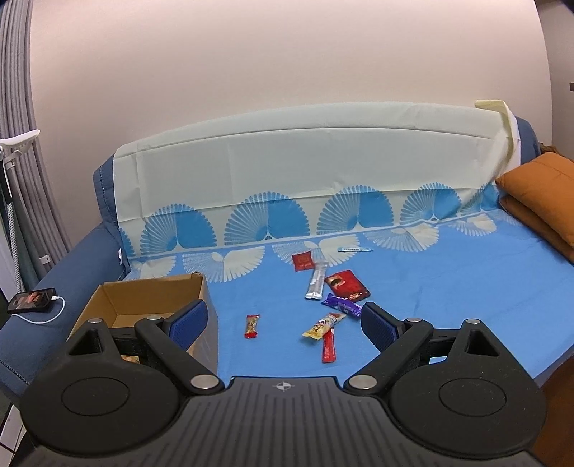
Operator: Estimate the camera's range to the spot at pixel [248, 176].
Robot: 80.7 cm
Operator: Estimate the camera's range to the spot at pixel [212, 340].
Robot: 49.7 cm
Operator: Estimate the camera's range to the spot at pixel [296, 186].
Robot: 82.9 cm
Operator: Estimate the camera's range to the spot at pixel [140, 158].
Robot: 75.4 cm
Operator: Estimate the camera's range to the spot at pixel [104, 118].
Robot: 81.0 cm
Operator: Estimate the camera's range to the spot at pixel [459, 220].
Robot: 84.7 cm
